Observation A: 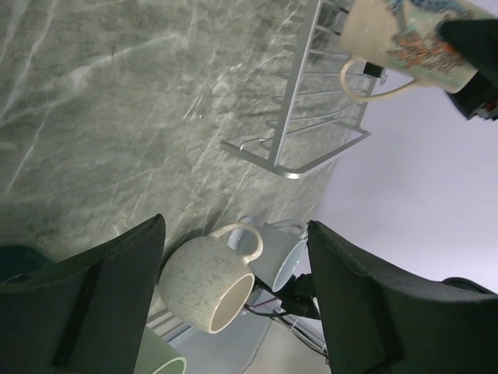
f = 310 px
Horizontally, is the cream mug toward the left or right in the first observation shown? right
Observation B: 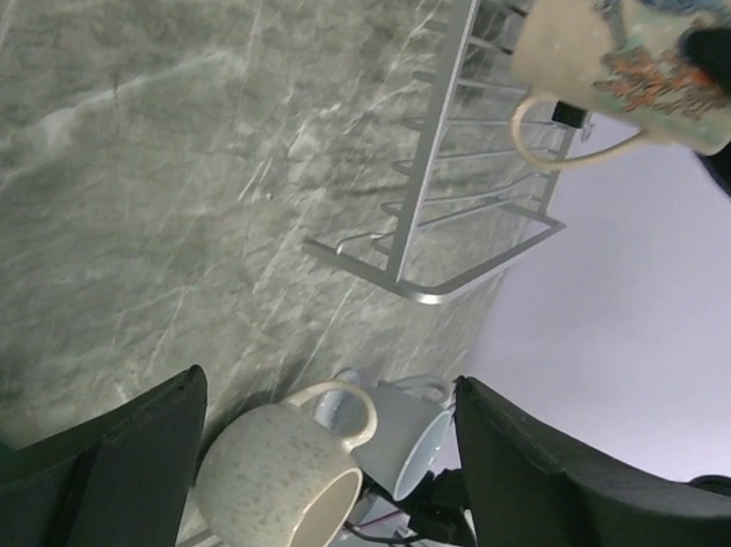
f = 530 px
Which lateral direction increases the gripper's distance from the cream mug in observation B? left
